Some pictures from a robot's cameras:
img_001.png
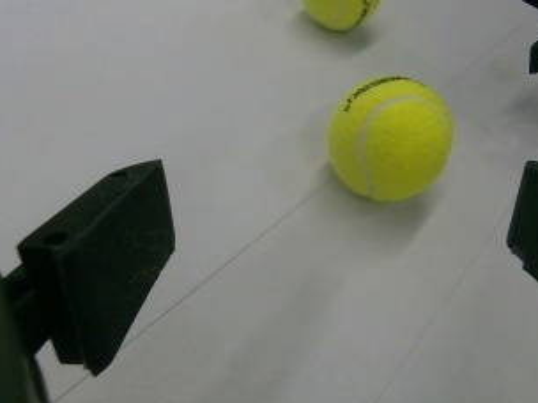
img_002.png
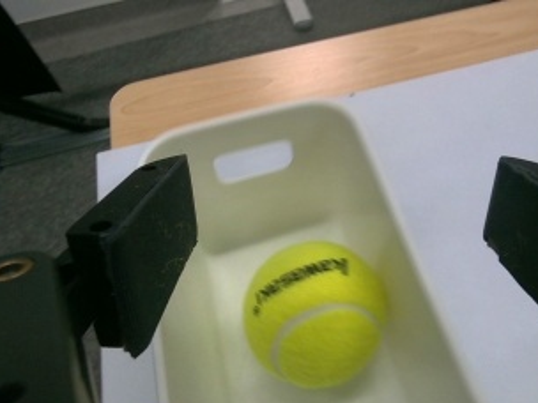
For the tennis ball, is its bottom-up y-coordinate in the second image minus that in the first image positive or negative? negative
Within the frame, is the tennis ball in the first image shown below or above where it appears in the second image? above
